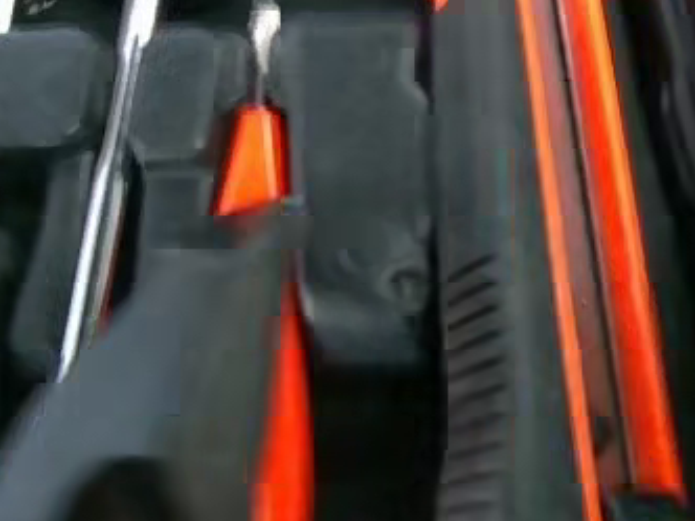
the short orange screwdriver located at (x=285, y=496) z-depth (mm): 103
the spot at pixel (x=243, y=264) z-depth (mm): 89
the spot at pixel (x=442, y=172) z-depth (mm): 107
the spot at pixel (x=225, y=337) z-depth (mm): 80
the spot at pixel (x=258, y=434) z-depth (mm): 91
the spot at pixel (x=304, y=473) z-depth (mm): 106
